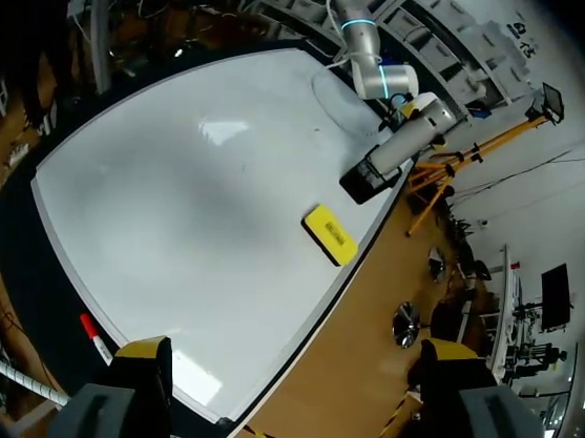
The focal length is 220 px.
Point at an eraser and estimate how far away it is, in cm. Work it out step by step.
Position in the image: (330, 232)
Edge pixels: (310, 210), (351, 260)
Size in the image = sqrt((351 - 310)**2 + (260 - 210)**2) = 65 px
Actual size ~ 11.3 cm
Depth = focal length * actual size / size in the image = 220 * 11.3 / 65 = 38.2 cm
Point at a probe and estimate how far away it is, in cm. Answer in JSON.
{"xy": [409, 145], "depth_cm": 30.2}
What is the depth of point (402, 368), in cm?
143.7
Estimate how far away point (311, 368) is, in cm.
113.4
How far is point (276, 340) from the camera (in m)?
0.321
